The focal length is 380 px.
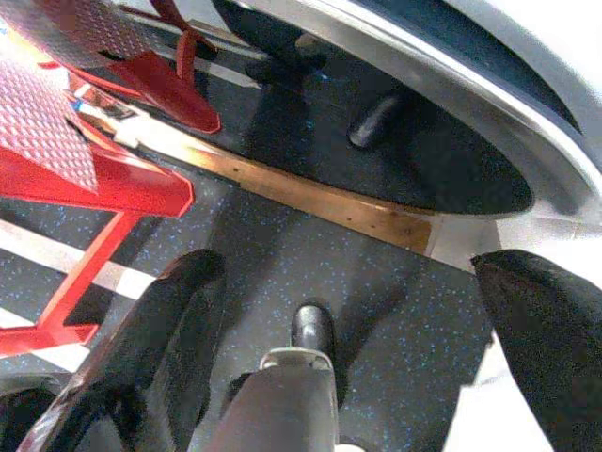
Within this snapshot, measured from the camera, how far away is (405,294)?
60.5 centimetres

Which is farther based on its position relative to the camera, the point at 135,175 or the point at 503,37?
the point at 135,175

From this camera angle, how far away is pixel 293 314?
2.032 ft

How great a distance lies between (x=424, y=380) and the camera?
599 millimetres

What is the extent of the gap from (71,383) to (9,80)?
0.311m

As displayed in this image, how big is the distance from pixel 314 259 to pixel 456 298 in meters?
0.233

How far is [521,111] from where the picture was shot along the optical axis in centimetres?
13.3

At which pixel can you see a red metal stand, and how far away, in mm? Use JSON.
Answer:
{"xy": [85, 159], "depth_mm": 355}

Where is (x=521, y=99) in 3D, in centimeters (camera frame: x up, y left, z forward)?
(4.2, -7.6, 13.1)

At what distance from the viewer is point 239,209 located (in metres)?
0.632

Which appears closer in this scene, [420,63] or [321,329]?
[420,63]

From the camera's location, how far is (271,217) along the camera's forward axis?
24.72 inches

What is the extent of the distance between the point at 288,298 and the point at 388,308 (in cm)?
16.2

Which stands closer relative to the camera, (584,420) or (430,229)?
(584,420)

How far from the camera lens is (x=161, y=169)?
23.73 inches

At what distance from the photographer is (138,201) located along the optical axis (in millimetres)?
519

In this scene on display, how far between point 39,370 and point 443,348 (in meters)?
0.661

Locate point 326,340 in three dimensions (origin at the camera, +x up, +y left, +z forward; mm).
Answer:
(-180, -39, 578)
